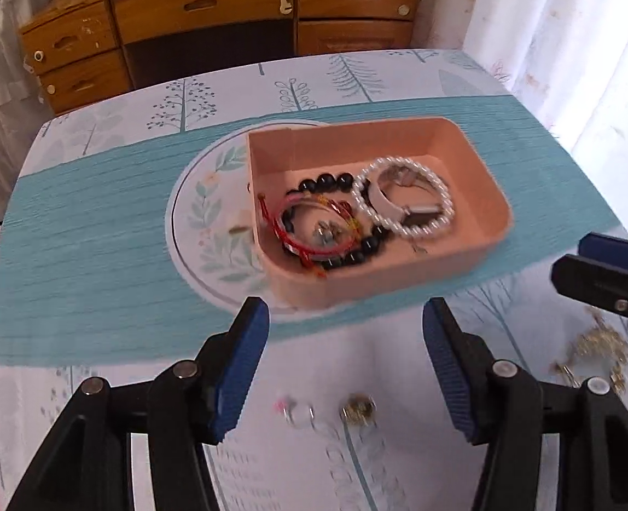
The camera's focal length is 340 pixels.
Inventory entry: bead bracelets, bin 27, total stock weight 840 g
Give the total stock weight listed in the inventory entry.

840 g

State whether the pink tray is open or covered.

Open

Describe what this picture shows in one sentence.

Black gripper fingers reach over a patterned tablecloth where a pink tray holds bracelets and other jewelry, with a few small pieces of jewelry lying outside it.

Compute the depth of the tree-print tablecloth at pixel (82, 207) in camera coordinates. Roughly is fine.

Approx. 273 mm

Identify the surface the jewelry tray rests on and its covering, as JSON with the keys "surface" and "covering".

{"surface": "table", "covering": "white and teal tablecloth with plant prints"}

